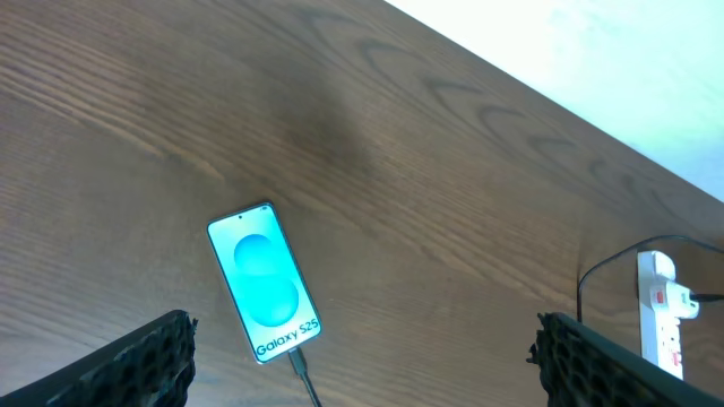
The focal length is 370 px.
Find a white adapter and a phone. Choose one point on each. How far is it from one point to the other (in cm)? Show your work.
White adapter: pixel (668, 305), depth ≈ 54.0 cm
Phone: pixel (260, 269), depth ≈ 36.4 cm
Offset in the image plane ≈ 56.0 cm
Depth offset = 54.0 − 36.4 = 17.6 cm
Distance = √(offset in the image plane² + depth offset²) = √(56.0² + 17.6²) = 58.7 cm
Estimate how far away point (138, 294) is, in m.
0.327
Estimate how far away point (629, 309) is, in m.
0.578
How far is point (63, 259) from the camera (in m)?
0.311
